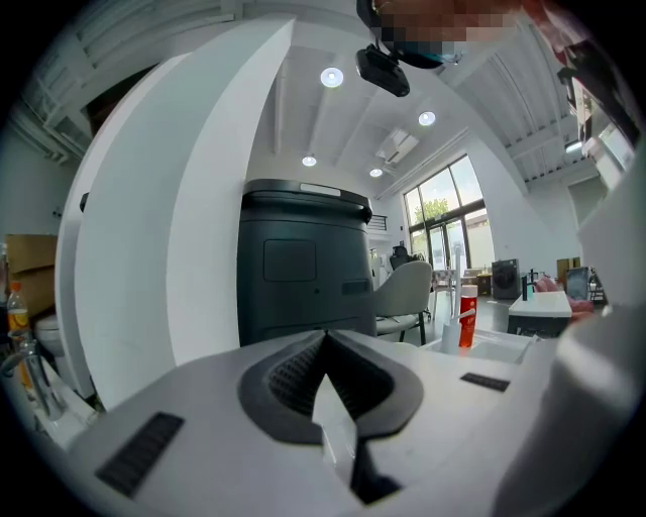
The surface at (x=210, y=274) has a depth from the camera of 19.9 cm.
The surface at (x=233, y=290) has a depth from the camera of 30.5 cm.
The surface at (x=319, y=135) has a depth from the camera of 432.7 cm.
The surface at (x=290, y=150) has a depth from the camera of 510.3 cm.
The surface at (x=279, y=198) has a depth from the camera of 44.0 cm.
